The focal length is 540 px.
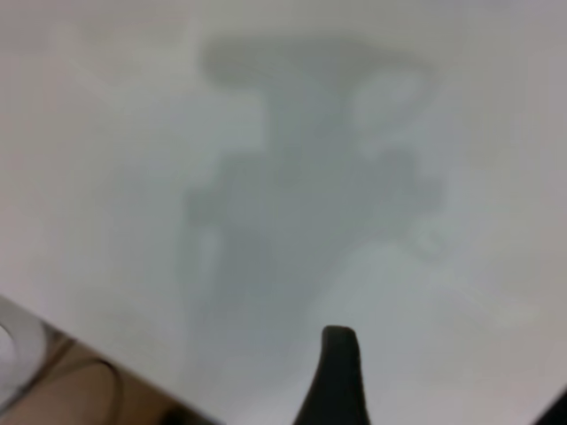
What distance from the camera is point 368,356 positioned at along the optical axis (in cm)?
37.6

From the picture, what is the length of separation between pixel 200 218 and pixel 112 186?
0.182 feet

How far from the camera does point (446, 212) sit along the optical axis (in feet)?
1.165

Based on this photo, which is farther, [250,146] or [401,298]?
[401,298]

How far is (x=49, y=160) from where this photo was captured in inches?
12.36

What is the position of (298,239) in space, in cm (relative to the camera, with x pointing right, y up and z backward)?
(1.3, -1.4, -34.6)

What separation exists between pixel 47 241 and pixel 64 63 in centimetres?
10.5

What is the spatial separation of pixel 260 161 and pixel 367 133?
0.069 m

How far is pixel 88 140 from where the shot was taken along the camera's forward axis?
314 mm

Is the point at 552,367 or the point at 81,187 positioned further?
the point at 552,367

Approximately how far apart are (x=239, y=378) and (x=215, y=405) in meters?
0.026

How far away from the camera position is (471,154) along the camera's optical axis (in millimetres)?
347

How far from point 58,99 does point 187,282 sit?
0.132 metres

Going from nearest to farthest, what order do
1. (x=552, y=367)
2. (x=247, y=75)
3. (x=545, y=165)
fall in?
(x=247, y=75), (x=545, y=165), (x=552, y=367)

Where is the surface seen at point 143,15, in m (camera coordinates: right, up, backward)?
(-0.075, 0.112, -0.301)

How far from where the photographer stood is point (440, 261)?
0.364 m

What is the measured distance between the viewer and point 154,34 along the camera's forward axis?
304 mm

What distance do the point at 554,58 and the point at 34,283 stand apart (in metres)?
0.349

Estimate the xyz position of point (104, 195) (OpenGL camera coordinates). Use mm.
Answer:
(-104, 13, -323)

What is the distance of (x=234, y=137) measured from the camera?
32.4 cm

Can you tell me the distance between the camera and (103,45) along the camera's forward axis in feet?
0.992

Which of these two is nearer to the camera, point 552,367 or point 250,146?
point 250,146

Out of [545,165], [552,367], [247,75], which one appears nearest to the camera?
[247,75]
